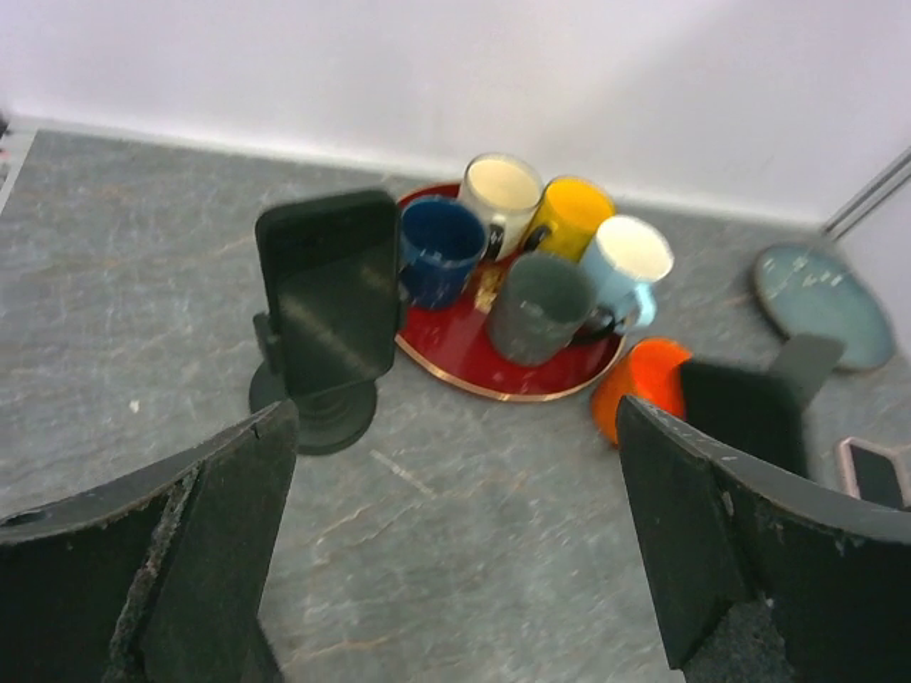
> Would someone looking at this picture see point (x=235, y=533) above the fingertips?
No.
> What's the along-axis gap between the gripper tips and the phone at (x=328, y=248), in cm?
Around 14.4 centimetres.
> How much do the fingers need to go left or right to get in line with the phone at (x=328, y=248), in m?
Left by 0.069 metres.
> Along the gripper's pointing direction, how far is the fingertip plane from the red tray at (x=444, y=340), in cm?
Around 28.8 centimetres.
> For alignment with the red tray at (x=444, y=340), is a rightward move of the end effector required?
No.
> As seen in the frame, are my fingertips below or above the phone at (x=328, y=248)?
Below.
